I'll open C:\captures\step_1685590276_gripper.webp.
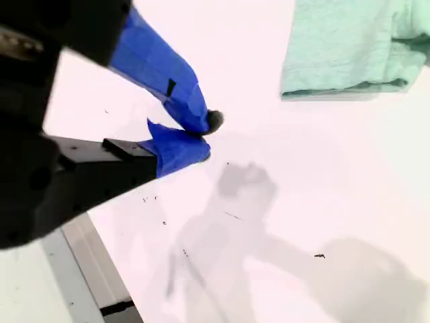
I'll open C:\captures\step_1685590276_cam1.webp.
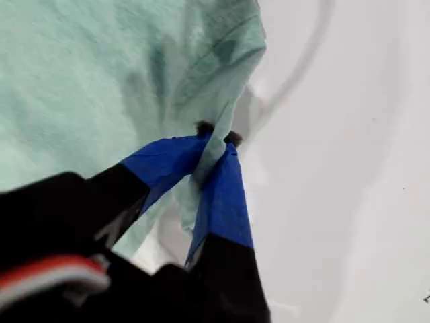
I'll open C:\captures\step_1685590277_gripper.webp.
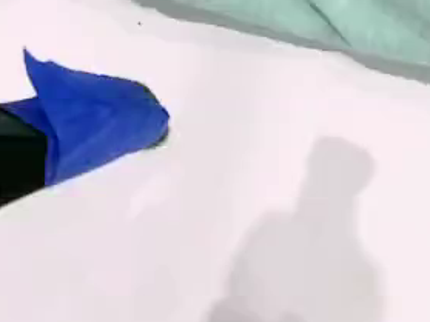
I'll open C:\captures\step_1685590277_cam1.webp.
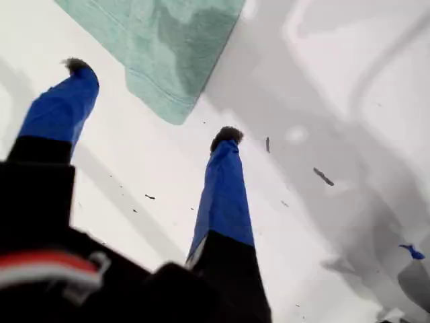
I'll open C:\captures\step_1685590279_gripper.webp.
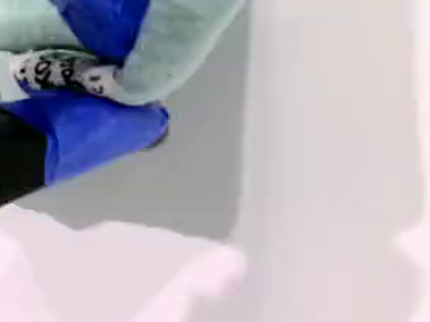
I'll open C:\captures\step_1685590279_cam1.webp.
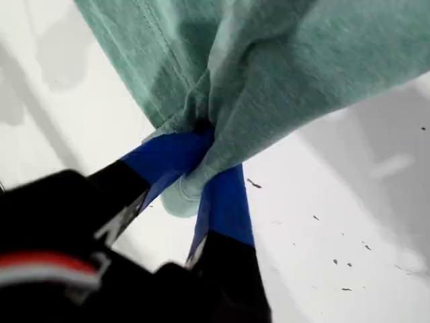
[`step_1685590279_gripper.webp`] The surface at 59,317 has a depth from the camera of 7.6 inches.
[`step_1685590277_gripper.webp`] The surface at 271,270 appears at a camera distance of 6.4 inches.
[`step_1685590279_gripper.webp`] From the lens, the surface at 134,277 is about 7.2 inches away.
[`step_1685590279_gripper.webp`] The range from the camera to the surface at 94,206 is 7.6 inches.
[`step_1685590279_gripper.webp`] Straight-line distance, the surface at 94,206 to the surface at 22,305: 1.7 inches.
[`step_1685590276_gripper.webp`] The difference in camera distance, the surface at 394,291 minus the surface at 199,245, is -2.4 inches.
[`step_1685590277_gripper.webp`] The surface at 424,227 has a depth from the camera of 5.8 inches.
